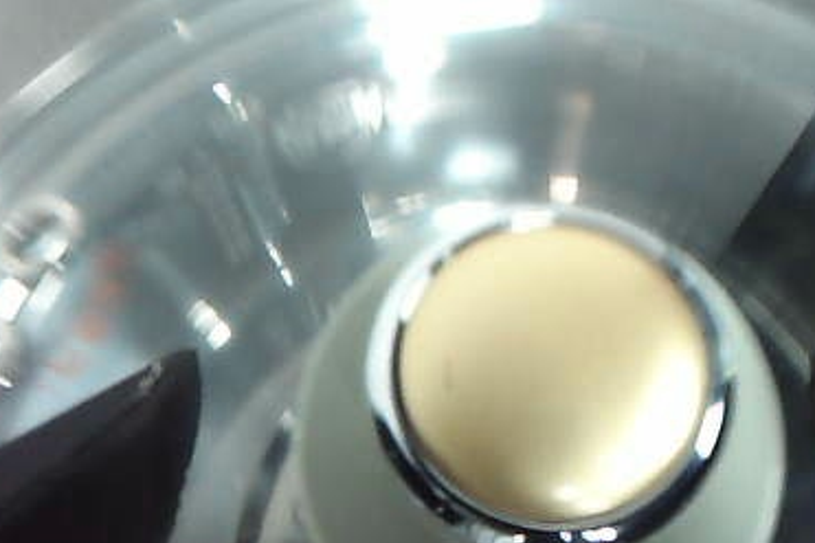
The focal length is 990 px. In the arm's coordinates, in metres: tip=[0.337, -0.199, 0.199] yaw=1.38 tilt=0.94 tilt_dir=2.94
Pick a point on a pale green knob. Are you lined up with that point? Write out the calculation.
Pale green knob: at (554, 392)
Where the gripper would land if lowered straight down: (510, 376)
Gap right in the picture ~ 0.005 m
Gap up in the picture ~ -0.006 m
Picture right, in the arm's axes = (cos(yaw), sin(yaw)) = (cos(1.38), sin(1.38)) = (0.190, 0.982)
Picture up, in the arm's axes = (-sin(yaw), cos(yaw)) = (-0.982, 0.190)
Move = gap right * picture right + gap up * picture up = 0.005 * (0.190, 0.982) + (-0.006) * (-0.982, 0.190) = (0.007, 0.004) m
Target = tip + move = (0.337, -0.199) + (0.007, 0.004) = (0.344, -0.195) m
Length of the move = sqrt(0.007**2 + 0.004**2) = 0.008 m
Lined up (within 0.02 m)? 0.008 < 0.02, so yes
